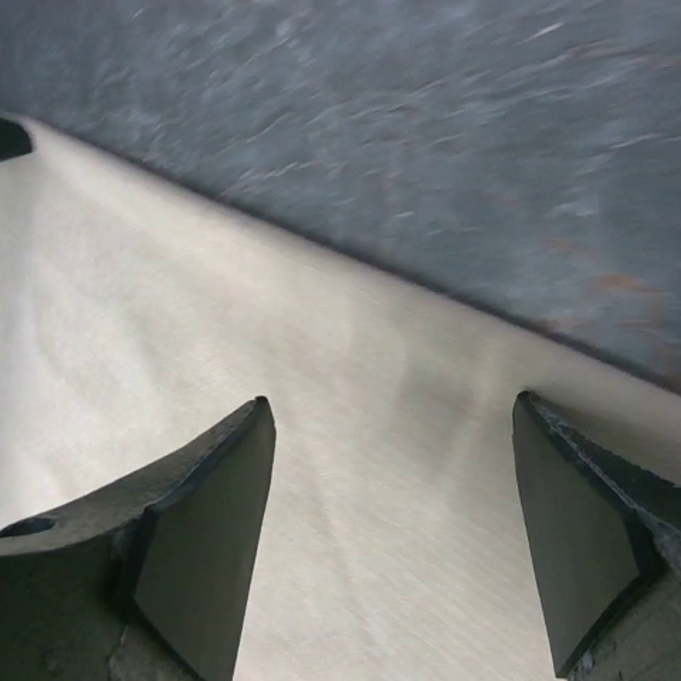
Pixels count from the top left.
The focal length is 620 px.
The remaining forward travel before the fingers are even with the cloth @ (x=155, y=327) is 8 centimetres.
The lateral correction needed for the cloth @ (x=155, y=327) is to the left.
